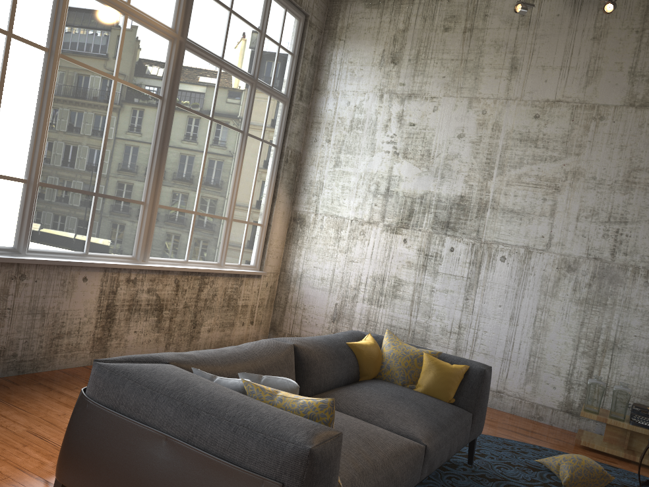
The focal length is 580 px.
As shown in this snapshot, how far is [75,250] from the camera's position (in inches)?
202

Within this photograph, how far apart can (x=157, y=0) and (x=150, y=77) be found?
70 cm

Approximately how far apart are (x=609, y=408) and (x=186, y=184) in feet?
16.5

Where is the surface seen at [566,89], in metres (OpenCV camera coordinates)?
(2.67, -1.70, 6.54)

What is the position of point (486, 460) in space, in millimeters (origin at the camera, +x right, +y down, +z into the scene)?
(1331, 1786, 4758)

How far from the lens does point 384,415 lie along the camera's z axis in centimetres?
359

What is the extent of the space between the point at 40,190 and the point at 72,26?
4.42 ft

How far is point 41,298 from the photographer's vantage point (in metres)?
4.82

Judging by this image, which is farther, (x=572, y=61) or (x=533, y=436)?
(x=572, y=61)

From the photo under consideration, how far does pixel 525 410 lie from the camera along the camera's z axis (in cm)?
646

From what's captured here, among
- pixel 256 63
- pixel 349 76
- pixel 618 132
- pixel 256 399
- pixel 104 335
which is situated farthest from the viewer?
pixel 349 76

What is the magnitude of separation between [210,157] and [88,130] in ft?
5.39

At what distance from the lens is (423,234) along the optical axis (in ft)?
23.5

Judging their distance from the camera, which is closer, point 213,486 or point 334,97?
point 213,486

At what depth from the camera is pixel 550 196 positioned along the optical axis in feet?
21.4

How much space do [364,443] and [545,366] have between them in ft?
13.4

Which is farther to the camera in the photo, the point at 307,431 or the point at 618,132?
the point at 618,132

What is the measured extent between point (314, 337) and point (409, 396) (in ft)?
2.58

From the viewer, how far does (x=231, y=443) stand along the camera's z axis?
223 centimetres

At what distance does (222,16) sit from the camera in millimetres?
6315

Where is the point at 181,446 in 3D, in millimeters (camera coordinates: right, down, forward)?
(-571, 811, 2308)

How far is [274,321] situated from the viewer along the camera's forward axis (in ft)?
26.4

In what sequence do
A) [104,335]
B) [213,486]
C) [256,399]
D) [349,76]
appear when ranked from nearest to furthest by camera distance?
[213,486] < [256,399] < [104,335] < [349,76]
